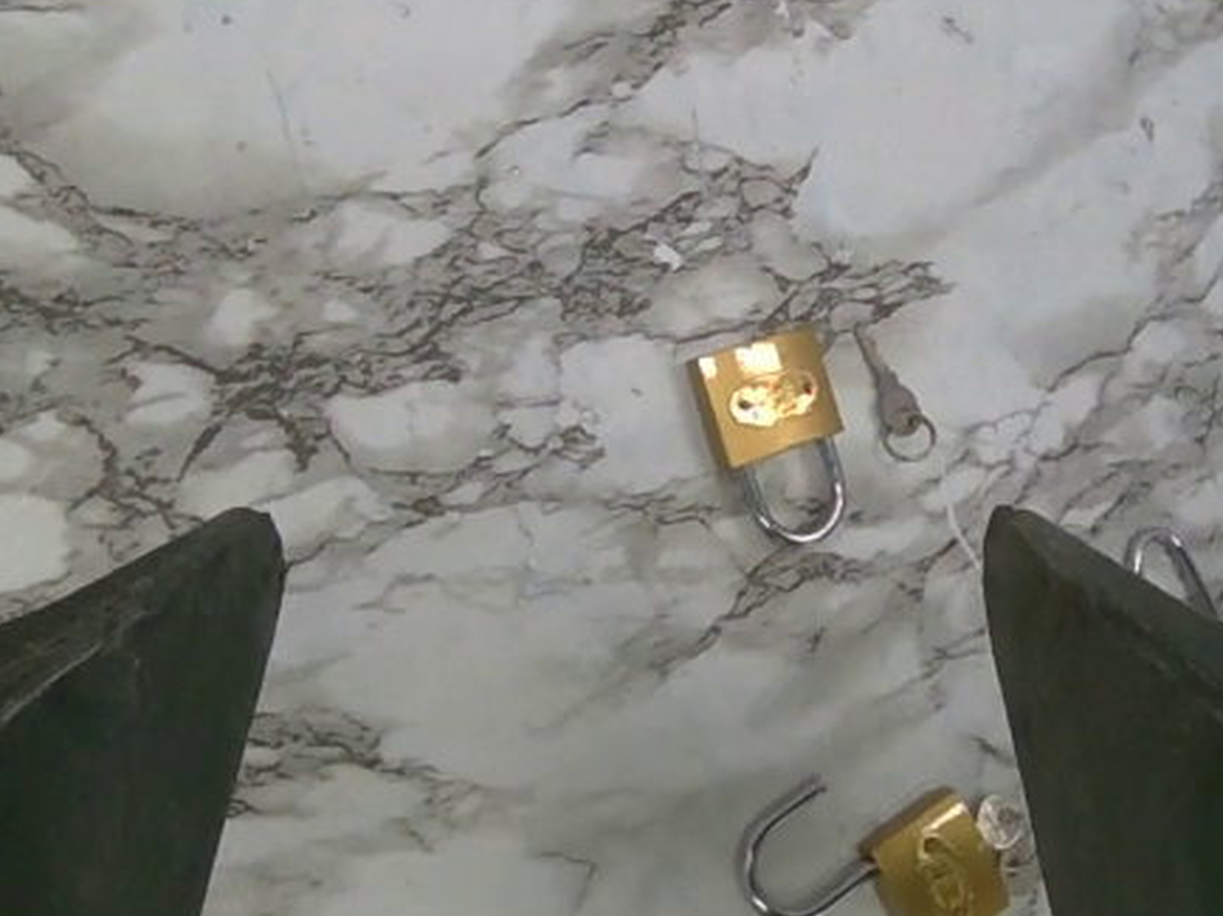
lens-to-small key seen at (903, 421) distance (inches)	14.0
the brass padlock seen at (762, 387) length estimate (inches)	2.3
